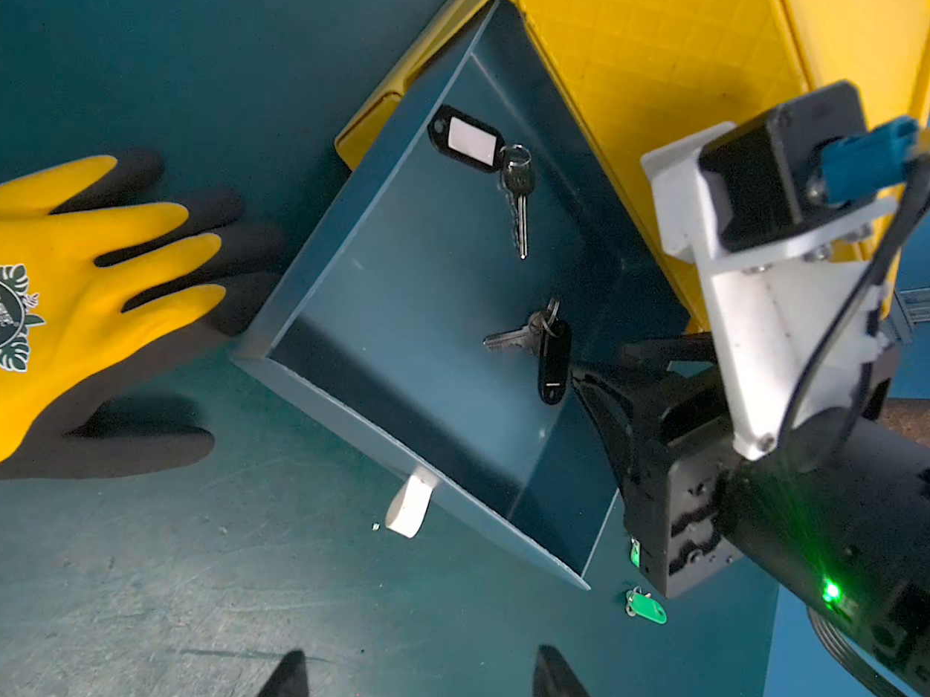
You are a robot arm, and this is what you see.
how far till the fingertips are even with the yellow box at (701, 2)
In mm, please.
123mm
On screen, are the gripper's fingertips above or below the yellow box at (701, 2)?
Below
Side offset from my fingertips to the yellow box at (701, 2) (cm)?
Right: 8.7cm
